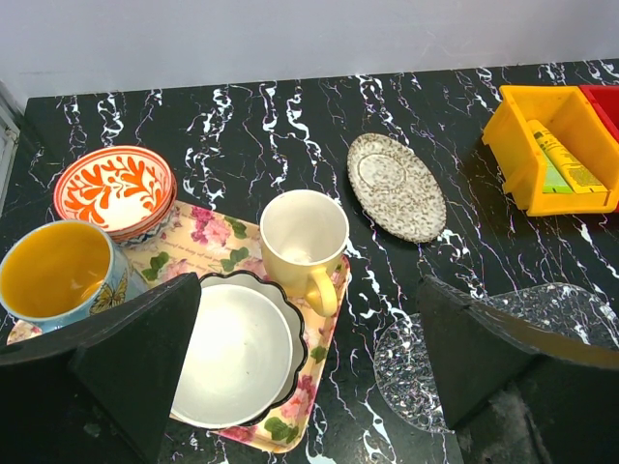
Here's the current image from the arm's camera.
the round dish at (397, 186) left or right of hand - Right
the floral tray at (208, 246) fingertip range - 30.8cm
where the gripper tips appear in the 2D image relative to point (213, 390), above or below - Above
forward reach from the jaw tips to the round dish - 29.4cm
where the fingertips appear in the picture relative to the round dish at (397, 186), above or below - Below
